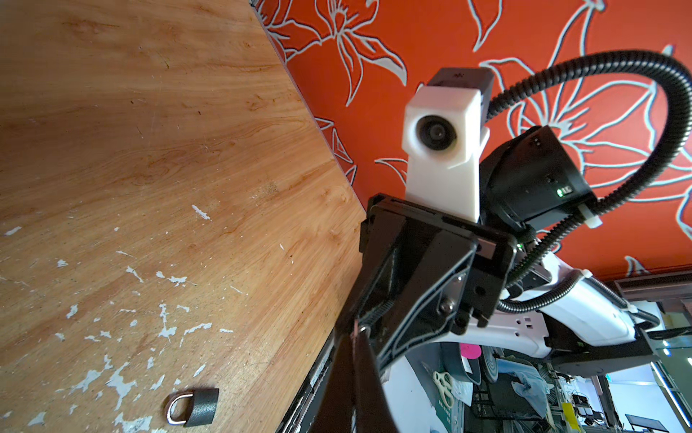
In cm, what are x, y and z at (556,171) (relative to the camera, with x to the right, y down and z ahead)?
(14.2, -2.3, 16.8)

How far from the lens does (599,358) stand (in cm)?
30.1

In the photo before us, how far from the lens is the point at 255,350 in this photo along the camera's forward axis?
350mm

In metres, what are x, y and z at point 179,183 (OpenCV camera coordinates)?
(-0.243, -0.033, 0.341)

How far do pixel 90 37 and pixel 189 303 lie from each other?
0.344 meters

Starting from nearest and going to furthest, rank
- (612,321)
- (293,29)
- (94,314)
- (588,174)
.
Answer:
(94,314), (612,321), (588,174), (293,29)

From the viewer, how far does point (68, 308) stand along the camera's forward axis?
232 millimetres

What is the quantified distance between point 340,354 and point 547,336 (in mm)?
398

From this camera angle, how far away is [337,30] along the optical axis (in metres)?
0.604

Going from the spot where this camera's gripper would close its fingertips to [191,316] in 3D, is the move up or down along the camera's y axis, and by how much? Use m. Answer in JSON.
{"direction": "down", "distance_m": 0.076}

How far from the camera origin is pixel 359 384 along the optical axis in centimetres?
6.8

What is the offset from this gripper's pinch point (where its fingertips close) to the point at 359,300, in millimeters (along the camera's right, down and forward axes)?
(5, -8, 27)

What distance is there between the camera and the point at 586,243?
1.882ft

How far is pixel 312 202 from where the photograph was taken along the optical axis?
54.1 cm

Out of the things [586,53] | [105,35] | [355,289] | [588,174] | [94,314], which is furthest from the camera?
[588,174]

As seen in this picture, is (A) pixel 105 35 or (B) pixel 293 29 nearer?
(A) pixel 105 35

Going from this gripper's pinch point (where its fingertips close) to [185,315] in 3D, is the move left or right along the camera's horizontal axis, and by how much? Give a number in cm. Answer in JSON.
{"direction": "left", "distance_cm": 20.5}

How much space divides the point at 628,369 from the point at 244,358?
493mm

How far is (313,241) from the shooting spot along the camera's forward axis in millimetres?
506

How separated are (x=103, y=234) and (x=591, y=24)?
0.780 meters

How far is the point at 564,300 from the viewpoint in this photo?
274 millimetres

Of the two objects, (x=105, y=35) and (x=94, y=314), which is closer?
(x=94, y=314)

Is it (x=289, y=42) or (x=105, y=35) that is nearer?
(x=105, y=35)

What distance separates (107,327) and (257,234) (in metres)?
0.201

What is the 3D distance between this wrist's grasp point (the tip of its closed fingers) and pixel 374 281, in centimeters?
4.1

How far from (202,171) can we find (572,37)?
0.675 metres

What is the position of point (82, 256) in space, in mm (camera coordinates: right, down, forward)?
(-277, 46, 249)
